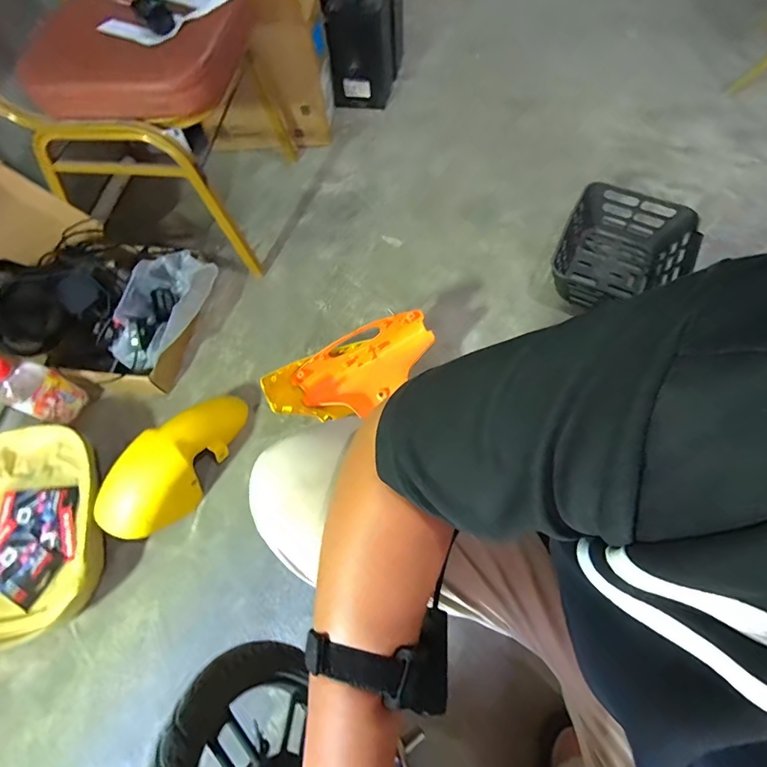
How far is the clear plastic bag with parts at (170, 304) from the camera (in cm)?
93.2
